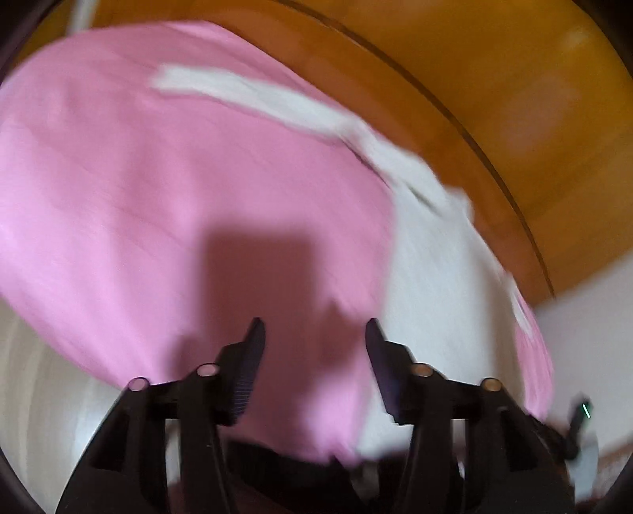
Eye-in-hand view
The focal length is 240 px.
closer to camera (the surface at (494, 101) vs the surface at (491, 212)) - The surface at (494, 101)
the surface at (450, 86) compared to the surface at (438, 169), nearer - The surface at (450, 86)
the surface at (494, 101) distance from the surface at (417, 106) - 8.7 inches
